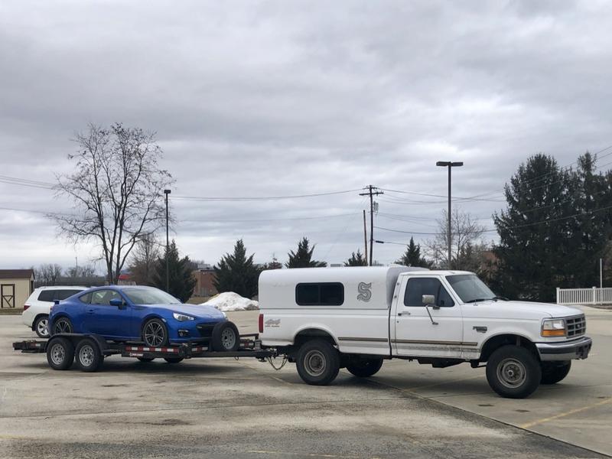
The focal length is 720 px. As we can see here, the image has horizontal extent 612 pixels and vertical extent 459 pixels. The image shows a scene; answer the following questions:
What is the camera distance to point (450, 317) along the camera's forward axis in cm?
1183

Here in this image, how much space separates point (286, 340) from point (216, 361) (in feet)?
15.6

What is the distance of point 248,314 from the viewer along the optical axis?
1628 inches

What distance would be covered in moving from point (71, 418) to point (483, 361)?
6510 millimetres

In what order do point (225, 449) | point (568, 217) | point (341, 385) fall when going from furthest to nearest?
point (568, 217) → point (341, 385) → point (225, 449)

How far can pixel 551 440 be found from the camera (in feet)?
28.1

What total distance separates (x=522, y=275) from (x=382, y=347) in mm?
48290

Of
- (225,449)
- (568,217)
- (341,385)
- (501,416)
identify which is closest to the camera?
(225,449)

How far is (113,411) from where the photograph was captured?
414 inches

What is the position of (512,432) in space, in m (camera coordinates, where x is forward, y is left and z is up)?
(8.92, -2.56, -2.51)

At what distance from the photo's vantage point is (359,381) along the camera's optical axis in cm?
1377

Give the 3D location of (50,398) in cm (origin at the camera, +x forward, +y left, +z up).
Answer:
(1170, 415, -275)

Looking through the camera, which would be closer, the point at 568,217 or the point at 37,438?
the point at 37,438

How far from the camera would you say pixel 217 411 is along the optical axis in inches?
410

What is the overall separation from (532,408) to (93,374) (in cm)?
892

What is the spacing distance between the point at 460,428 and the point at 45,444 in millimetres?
5062

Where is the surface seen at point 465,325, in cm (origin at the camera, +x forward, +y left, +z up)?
(1167, -258, -156)

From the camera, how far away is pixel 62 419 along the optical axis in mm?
9867

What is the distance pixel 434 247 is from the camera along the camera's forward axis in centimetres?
7894

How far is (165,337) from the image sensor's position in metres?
14.3

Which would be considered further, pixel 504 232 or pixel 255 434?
pixel 504 232

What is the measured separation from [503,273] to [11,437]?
54.0 metres

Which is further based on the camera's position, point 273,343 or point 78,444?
point 273,343
